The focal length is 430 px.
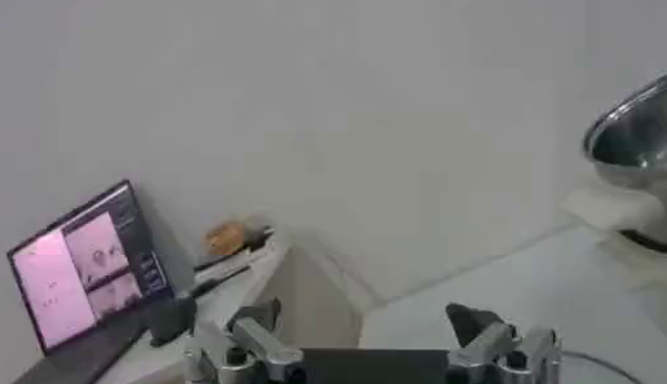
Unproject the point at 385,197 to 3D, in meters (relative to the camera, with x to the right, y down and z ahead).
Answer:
(0.093, 0.009, 0.754)

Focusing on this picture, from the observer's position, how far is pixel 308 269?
2.694 ft

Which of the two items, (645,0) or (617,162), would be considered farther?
(645,0)

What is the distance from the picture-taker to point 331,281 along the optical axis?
32.40 inches

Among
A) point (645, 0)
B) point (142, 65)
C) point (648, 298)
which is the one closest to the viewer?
point (648, 298)

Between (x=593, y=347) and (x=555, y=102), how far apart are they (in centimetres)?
37.2

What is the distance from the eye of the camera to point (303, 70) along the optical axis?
0.72m

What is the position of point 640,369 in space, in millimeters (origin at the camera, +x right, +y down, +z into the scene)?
(306, 176, 409)

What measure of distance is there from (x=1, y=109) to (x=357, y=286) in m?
0.77

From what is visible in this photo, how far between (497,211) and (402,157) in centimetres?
18.8

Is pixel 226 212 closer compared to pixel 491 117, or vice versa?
pixel 491 117

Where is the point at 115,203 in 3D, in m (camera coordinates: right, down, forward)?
(-0.421, 0.023, 0.831)

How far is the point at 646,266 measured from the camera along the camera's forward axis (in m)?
0.33

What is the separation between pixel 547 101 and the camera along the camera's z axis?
2.162 ft

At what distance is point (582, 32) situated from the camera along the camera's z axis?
62.0cm

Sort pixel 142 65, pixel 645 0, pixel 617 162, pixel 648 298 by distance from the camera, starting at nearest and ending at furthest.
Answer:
pixel 617 162 < pixel 648 298 < pixel 645 0 < pixel 142 65

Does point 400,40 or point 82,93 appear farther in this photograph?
point 82,93

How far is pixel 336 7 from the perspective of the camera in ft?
2.22

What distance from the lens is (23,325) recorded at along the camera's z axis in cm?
102.6

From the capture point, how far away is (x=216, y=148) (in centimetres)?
78.6

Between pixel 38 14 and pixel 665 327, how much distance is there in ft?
3.39

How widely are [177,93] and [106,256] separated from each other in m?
0.35

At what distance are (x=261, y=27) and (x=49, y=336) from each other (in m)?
0.77
